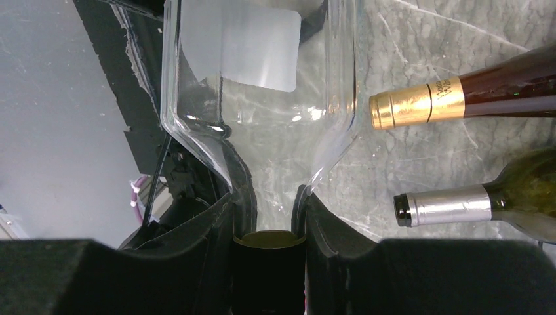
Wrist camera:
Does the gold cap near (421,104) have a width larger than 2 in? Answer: no
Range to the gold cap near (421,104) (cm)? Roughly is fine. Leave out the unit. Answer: 20
